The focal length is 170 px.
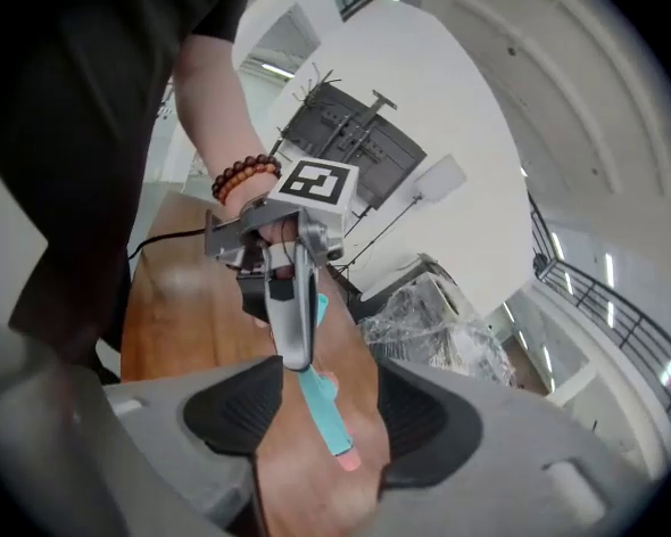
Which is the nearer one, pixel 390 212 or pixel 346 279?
pixel 390 212

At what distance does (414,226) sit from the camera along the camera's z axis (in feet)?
5.126

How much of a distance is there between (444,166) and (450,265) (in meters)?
1.018

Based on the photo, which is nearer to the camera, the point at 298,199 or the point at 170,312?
the point at 298,199

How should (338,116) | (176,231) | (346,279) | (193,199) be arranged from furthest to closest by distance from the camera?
(346,279) > (338,116) > (193,199) > (176,231)

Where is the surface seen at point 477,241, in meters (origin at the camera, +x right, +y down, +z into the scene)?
(1.476, -0.283, 1.510)

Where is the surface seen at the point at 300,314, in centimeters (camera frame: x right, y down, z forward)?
(-2.3, 3.0, 10.9)

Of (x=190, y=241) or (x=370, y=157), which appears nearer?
(x=190, y=241)

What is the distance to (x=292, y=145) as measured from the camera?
1466 millimetres

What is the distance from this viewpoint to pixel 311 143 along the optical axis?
1316mm

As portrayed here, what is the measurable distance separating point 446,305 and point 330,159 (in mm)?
1383

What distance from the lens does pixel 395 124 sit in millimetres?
1207

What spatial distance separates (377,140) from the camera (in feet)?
4.017

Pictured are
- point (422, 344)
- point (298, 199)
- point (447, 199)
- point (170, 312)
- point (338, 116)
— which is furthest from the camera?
point (447, 199)

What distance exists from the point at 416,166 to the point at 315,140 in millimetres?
896

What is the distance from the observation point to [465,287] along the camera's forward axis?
174.4 centimetres

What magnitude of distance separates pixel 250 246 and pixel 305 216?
0.053 meters

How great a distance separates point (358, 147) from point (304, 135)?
50.9cm

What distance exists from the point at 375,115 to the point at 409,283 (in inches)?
54.32

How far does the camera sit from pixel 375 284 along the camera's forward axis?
1788 mm

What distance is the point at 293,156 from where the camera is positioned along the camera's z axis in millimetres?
1517

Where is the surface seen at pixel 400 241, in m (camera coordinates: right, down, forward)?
(0.649, -0.266, 1.647)

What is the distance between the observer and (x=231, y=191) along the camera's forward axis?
160 millimetres
